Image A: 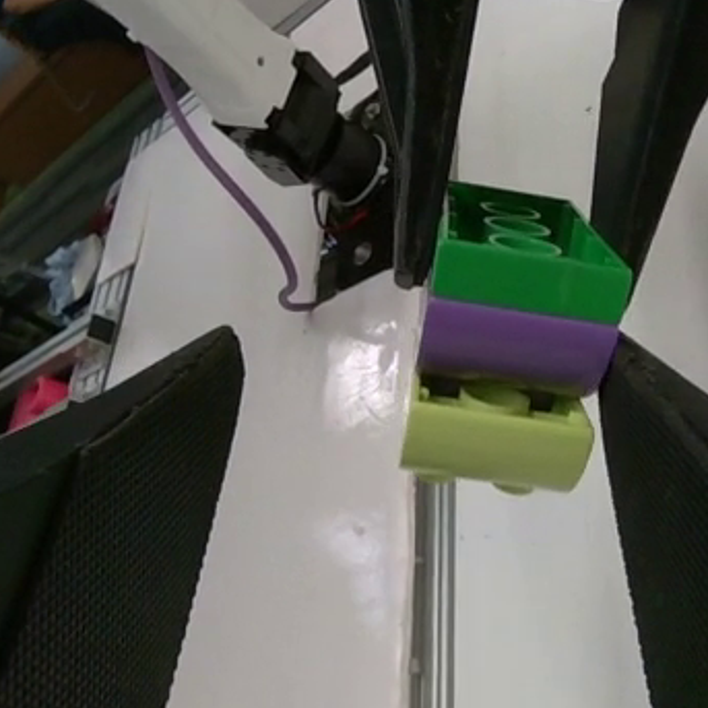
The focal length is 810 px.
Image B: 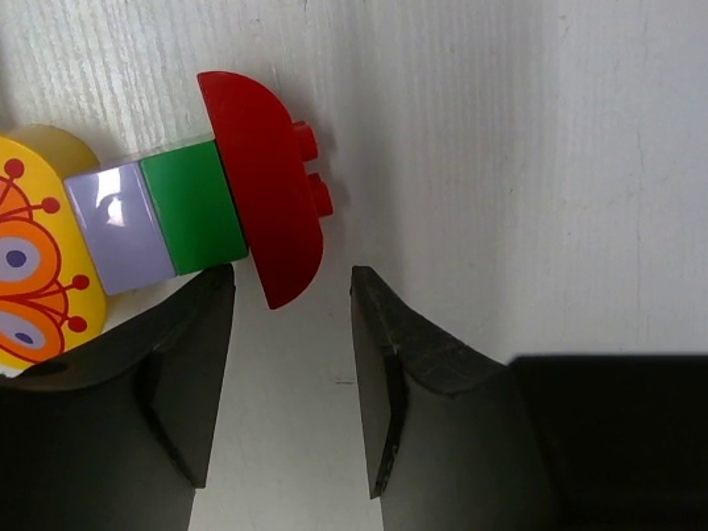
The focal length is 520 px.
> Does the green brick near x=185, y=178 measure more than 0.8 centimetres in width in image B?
yes
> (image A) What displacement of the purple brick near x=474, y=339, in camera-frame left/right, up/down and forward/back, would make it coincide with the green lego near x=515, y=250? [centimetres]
right: 0.6, up: 1.4 and back: 0.3
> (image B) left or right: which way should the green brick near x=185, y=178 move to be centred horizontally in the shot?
right
